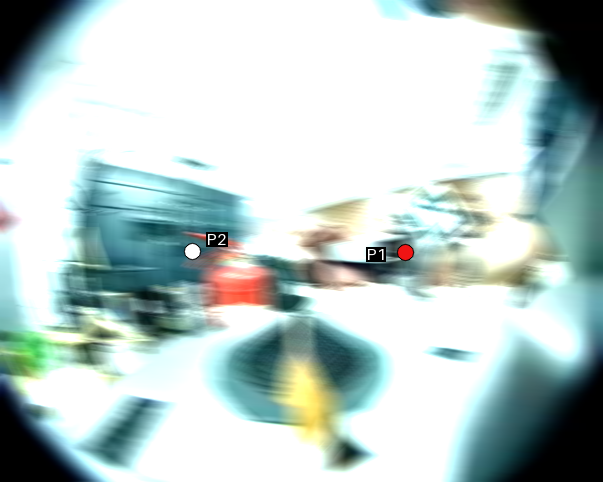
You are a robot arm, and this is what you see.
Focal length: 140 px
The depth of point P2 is 76.9 cm.
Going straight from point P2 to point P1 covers 100.4 cm.
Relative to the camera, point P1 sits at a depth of 16.1 cm.
